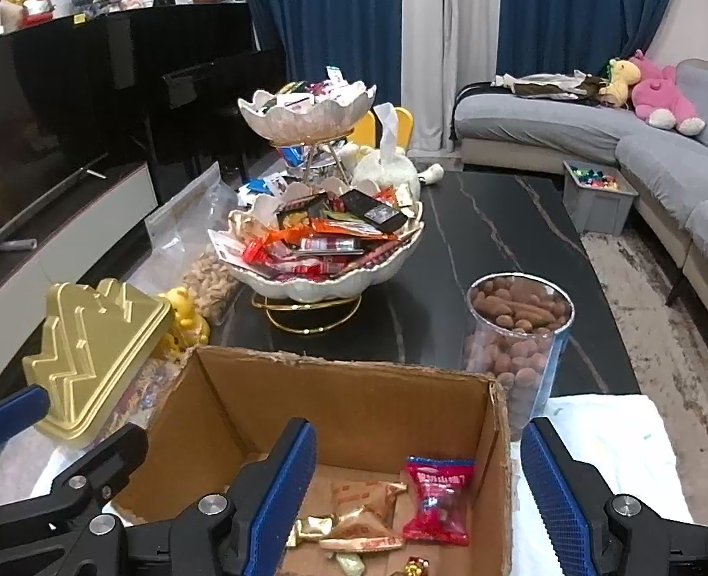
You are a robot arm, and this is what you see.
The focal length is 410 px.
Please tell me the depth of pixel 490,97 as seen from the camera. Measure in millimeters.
The depth is 1719 millimeters.
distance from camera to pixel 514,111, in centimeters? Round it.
Maybe 158 centimeters.
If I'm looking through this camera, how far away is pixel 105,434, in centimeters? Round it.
Depth: 33 centimeters.
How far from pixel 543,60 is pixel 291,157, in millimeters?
~2022 millimeters
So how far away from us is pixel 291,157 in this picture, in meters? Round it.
Approximately 0.87 meters.
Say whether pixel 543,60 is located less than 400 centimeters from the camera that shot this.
yes
